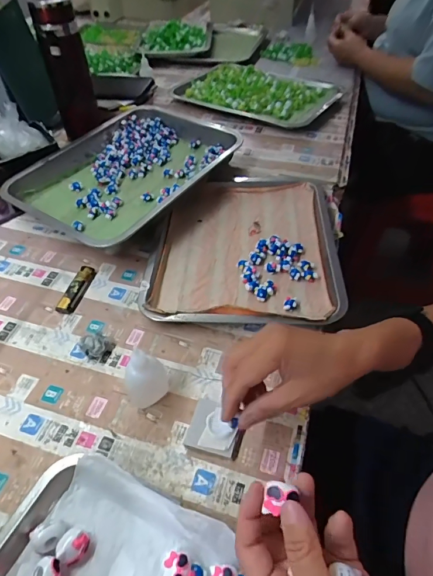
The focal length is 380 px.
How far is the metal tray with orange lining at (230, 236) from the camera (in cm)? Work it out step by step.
Edges: (137, 301), (347, 299)
Physical size ≈ 31.7 cm
Size in pixels = sqrt((347 - 137)^2 + (301 - 299)^2) = 210 px
Distance = focal length * physical size / size in pixels = 380 * 31.7 / 210 = 57.4 cm
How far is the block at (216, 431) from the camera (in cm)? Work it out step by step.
Edges: (190, 422), (243, 437)
Physical size ≈ 5.6 cm
Size in pixels = sqrt((243 - 190)^2 + (437 - 422)^2) = 55 px
Distance = focal length * physical size / size in pixels = 380 * 5.6 / 55 = 38.7 cm
